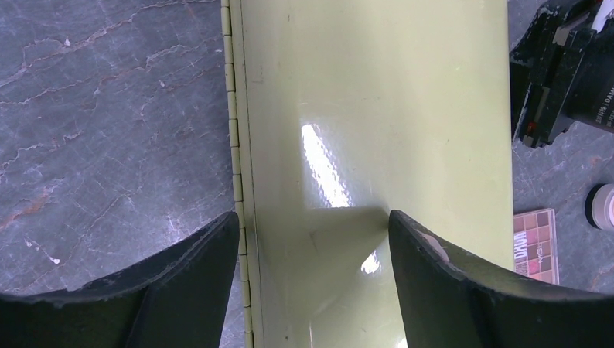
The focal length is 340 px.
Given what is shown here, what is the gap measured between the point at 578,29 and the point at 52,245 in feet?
1.345

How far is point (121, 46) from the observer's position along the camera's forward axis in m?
0.297

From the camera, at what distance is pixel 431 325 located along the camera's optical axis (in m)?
0.091

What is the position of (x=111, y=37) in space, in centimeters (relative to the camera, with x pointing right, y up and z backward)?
(-17.0, 11.9, -29.5)

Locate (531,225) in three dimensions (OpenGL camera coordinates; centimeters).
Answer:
(27.6, -6.3, -39.8)

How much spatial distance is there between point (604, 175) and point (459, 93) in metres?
0.421

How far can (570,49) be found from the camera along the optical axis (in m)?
0.185

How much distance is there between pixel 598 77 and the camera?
19.2 cm

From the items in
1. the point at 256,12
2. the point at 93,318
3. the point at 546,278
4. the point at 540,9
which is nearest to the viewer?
the point at 93,318

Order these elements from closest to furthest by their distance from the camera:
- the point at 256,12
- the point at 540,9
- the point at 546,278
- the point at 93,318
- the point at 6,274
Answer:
the point at 93,318, the point at 256,12, the point at 540,9, the point at 6,274, the point at 546,278

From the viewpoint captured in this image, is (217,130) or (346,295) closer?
(346,295)

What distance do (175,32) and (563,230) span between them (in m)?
0.509

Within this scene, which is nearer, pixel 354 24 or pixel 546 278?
pixel 354 24

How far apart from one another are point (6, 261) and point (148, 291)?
0.309 m

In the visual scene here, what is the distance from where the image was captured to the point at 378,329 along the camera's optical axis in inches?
5.84

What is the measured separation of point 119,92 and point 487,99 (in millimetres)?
290

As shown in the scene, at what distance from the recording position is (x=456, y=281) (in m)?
0.075

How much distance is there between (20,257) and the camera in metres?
0.286

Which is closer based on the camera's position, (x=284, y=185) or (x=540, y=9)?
(x=284, y=185)

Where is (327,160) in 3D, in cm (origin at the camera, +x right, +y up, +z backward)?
(0.8, 0.5, -13.7)

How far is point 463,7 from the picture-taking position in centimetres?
16.4

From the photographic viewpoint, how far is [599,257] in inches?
17.17

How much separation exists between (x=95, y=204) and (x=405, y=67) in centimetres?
28.3
